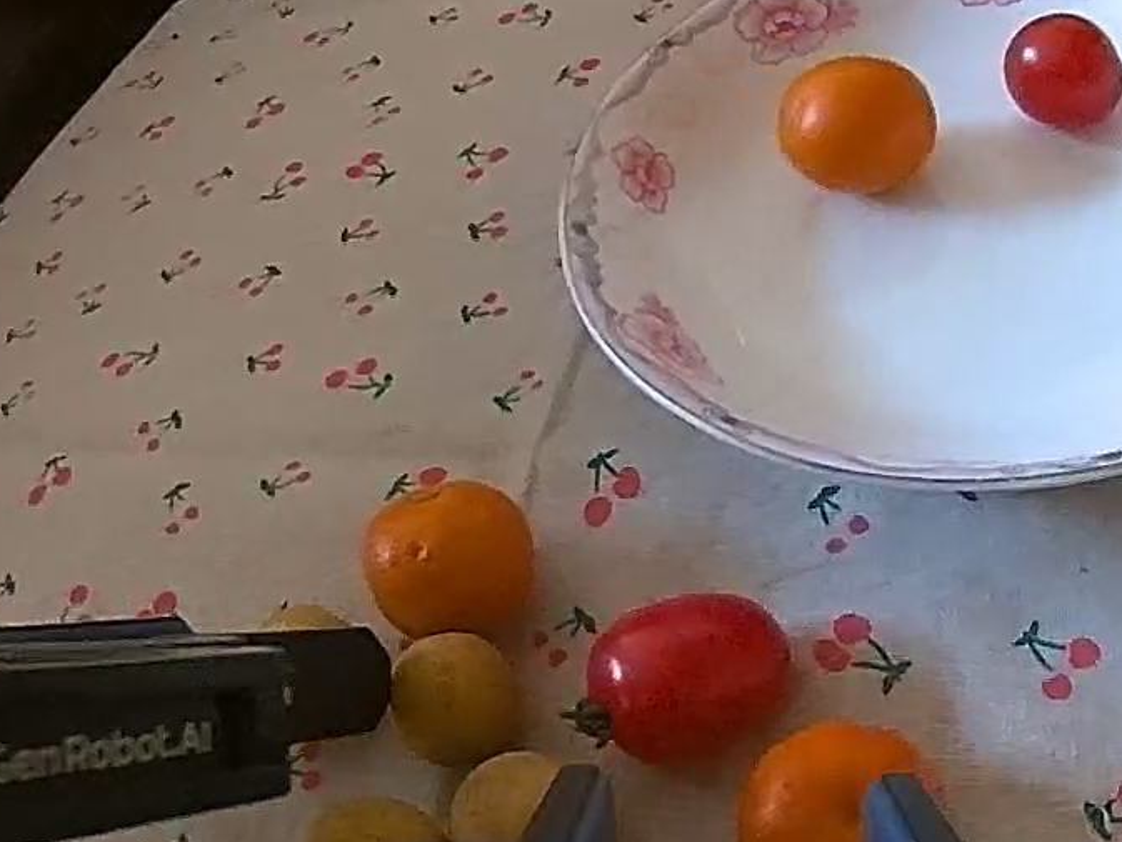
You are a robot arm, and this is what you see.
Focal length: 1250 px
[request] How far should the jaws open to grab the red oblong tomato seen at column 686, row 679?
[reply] Approx. 3.5 cm
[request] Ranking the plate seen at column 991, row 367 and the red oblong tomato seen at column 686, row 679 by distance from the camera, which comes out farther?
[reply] The plate
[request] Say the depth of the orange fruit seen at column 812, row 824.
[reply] Approx. 19.4 cm
